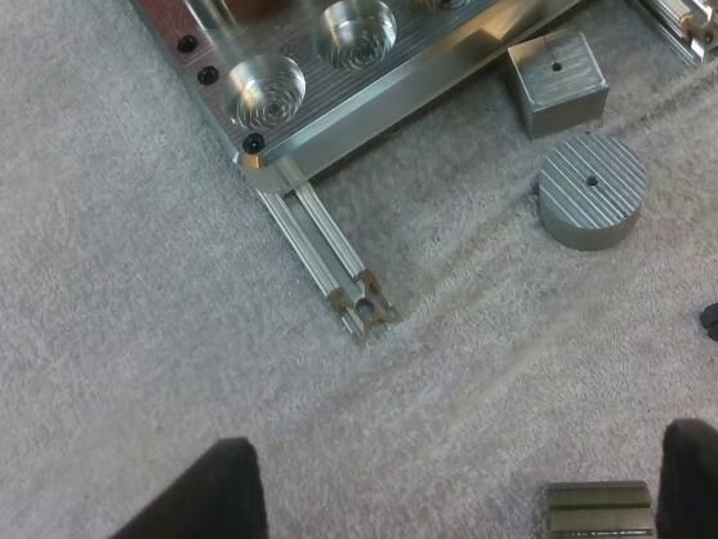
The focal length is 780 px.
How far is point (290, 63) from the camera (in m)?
0.377
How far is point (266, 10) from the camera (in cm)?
38.9
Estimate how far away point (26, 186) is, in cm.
43.5
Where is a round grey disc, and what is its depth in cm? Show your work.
Location: (591, 178)
Edge pixels: (593, 134), (593, 249)
Size in pixels = 249 - 134 = 115 px
True size ≈ 5.5 cm
Depth = focal length * true size / size in pixels = 780 * 5.5 / 115 = 37.3 cm
